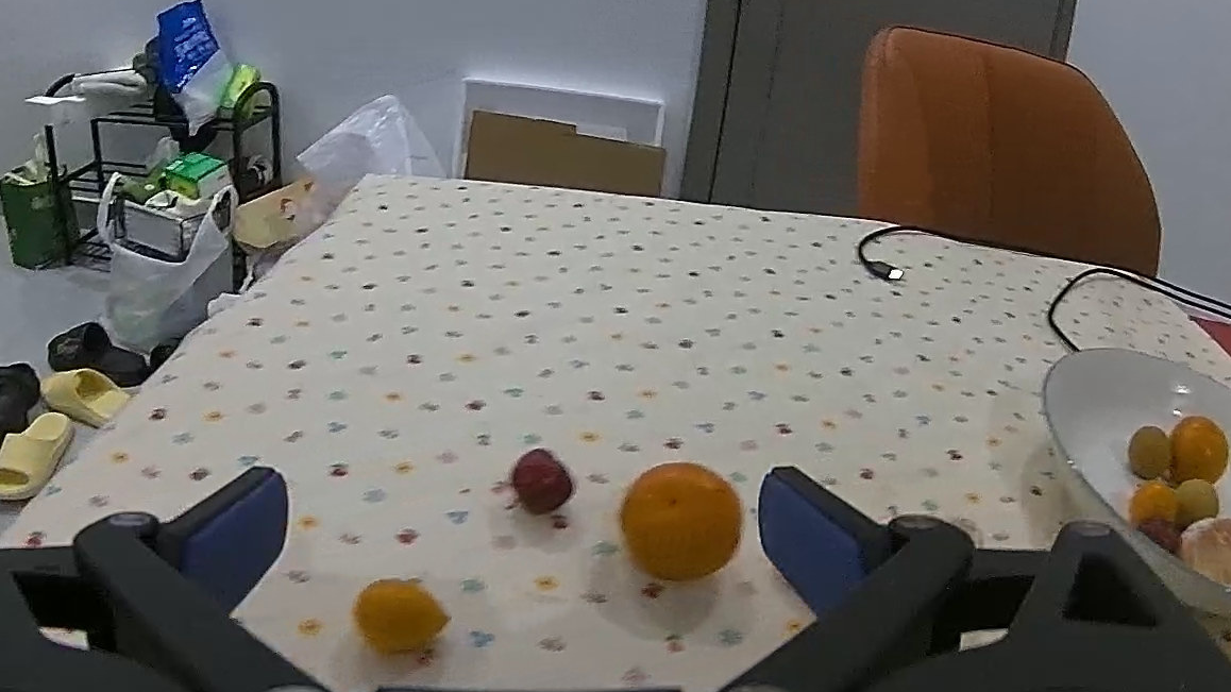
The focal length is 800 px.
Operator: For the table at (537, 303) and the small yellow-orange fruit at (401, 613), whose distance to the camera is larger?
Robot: The table
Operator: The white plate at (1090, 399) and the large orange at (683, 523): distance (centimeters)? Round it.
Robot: 26 cm
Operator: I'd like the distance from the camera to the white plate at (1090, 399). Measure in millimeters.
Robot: 338 mm
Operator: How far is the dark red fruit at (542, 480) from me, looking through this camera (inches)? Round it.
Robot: 11 in
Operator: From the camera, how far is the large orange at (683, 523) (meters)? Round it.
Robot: 0.25 m
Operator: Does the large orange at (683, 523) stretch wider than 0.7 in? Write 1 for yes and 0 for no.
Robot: 1
